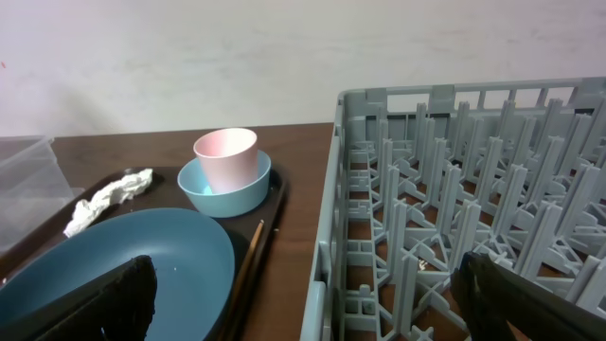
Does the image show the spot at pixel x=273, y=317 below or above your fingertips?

below

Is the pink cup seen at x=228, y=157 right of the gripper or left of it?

left

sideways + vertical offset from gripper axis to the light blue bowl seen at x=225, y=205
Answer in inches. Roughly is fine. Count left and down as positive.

[3, 5]

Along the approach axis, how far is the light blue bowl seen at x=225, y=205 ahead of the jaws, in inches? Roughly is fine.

9

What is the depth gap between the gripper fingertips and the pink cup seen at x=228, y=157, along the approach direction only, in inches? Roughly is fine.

10

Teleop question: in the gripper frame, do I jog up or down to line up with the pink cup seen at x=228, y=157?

down

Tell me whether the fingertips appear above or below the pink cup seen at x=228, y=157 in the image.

below

